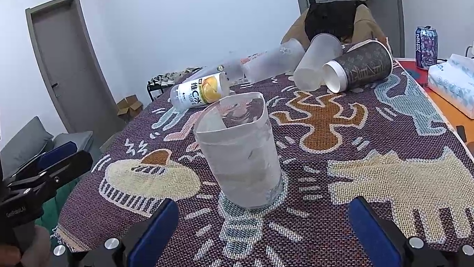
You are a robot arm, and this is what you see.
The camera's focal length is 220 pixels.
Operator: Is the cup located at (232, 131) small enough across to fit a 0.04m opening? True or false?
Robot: false
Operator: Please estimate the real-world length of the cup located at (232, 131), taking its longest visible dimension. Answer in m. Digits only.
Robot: 0.115
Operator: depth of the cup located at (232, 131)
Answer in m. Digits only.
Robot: 0.163
